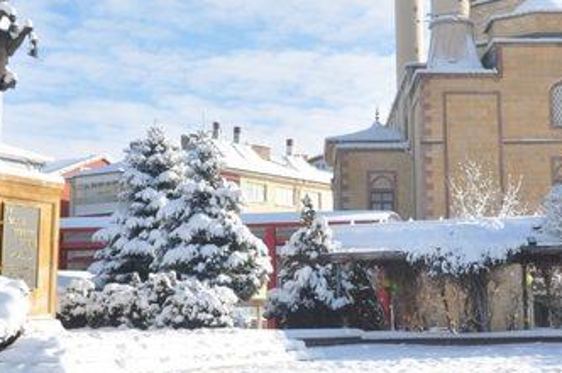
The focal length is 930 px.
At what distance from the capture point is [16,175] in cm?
1228

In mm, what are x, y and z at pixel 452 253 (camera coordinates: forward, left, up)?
(23492, -4386, -1710)

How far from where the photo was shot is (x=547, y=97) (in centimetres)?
4031

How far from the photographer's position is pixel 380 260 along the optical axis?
24.8 metres

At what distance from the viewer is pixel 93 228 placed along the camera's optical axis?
3871 centimetres

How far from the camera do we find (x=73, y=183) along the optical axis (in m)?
59.8

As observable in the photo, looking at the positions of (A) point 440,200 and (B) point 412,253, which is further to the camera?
(A) point 440,200

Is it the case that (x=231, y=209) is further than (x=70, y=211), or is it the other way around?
(x=70, y=211)

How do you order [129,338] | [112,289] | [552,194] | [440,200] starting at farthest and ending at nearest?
[440,200]
[552,194]
[112,289]
[129,338]

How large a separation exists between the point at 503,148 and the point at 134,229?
19.3 m

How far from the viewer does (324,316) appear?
82.0ft

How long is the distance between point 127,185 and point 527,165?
1959 cm

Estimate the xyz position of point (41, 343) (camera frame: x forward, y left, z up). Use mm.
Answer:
(11090, 2750, -1797)

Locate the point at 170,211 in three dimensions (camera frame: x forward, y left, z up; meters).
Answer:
(25.51, 2.98, -0.65)

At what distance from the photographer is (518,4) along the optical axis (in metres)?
48.0

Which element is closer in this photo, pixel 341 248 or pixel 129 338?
pixel 129 338

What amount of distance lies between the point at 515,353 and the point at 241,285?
9699 mm

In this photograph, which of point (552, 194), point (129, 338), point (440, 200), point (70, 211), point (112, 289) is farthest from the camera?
point (70, 211)

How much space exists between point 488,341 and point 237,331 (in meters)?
7.91

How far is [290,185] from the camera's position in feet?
224

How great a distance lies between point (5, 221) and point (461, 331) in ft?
50.7

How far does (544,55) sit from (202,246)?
878 inches

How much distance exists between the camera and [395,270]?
2589 centimetres
